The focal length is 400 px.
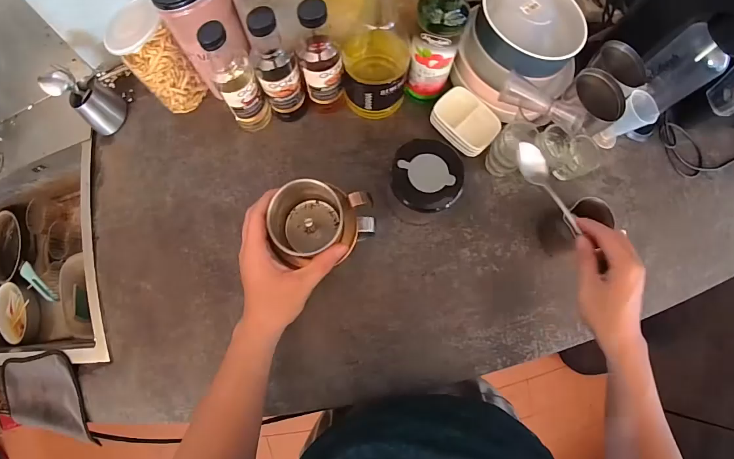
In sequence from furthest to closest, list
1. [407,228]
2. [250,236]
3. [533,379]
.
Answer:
[533,379]
[407,228]
[250,236]

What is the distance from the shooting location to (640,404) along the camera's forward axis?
306 mm

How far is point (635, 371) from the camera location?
312 millimetres

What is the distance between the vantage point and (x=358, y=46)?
437 mm

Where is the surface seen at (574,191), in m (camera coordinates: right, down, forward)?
(0.304, -0.055, 0.532)

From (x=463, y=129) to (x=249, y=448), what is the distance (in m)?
0.476

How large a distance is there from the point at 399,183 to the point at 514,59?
238mm

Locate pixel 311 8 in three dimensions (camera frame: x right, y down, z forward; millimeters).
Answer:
(-62, -226, 368)

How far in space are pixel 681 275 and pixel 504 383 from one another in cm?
91.6

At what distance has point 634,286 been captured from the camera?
1.057 ft

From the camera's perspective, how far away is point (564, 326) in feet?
1.713

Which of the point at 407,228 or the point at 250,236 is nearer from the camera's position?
the point at 250,236

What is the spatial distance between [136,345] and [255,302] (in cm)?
28.1

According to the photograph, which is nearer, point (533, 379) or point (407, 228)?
point (407, 228)

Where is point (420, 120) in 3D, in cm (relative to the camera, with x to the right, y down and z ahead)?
(7.9, -16.4, 58.5)

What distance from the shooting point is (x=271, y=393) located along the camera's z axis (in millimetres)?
509

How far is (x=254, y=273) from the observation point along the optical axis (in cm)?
39.4

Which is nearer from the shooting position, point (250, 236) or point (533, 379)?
point (250, 236)

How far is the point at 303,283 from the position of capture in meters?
0.397

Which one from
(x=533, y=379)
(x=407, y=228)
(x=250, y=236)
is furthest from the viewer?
(x=533, y=379)

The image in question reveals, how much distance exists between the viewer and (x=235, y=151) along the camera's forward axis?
0.569m

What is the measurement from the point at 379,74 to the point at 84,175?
1.675 feet

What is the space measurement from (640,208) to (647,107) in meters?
0.176
